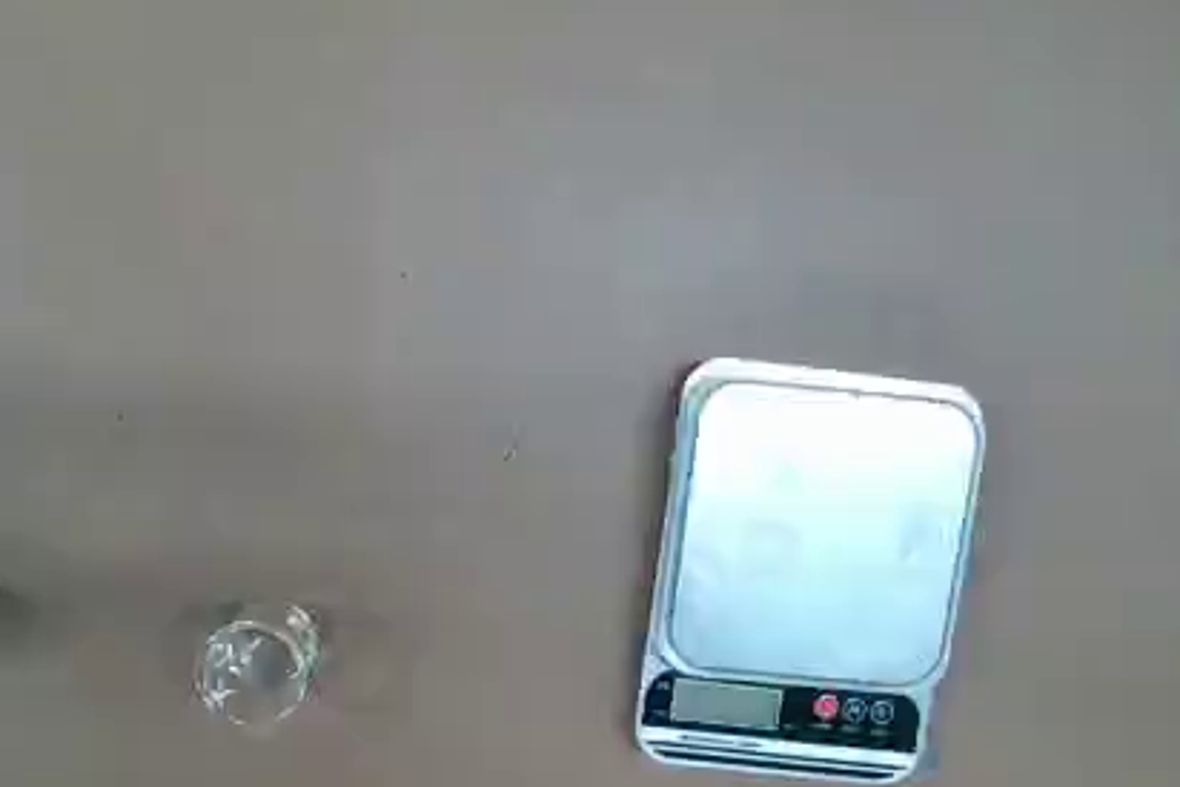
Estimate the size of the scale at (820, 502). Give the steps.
Physical size ~ 20.0 cm
Edges: (783, 770), (839, 373)
Size in the image = sqrt((839 - 783)**2 + (770 - 373)**2) = 401 px
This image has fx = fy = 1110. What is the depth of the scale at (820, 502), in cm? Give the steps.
Depth = focal length * physical size / size in the image = 1110 * 20.0 / 401 = 55.4 cm
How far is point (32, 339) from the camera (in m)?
0.535
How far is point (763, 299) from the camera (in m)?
0.540
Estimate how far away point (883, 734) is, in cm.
55.6
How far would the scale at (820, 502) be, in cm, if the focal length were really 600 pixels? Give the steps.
Depth = focal length * physical size / size in the image = 600 * 20.0 / 401 = 29.9 cm
